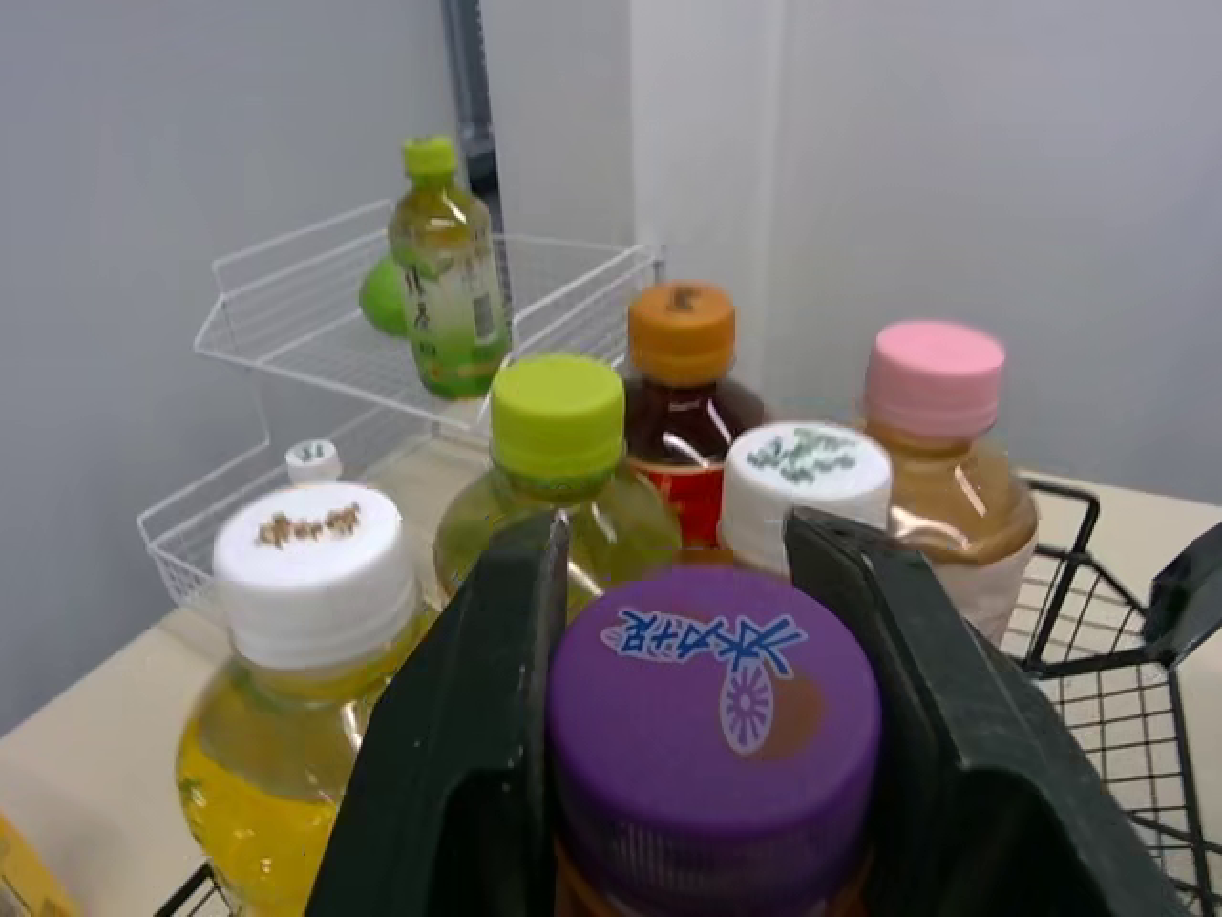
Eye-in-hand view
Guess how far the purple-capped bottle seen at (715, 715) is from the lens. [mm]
64
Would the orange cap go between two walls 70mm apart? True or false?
True
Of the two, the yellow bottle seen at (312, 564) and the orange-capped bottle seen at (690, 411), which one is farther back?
orange-capped bottle
